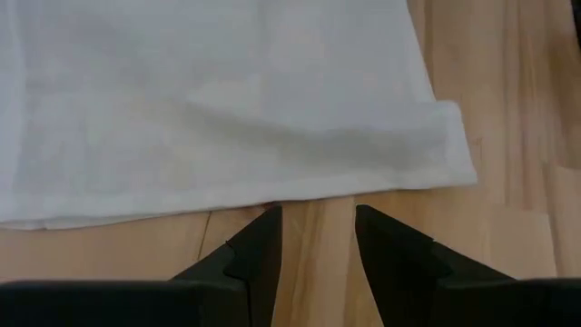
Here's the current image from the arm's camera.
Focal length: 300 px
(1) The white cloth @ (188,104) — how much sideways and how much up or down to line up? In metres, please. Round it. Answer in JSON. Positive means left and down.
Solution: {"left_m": 0.07, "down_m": -0.03}
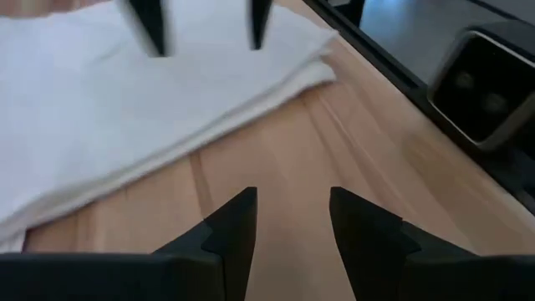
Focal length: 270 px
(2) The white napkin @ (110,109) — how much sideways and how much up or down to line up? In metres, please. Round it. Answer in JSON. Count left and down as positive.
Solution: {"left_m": 0.12, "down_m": -0.02}
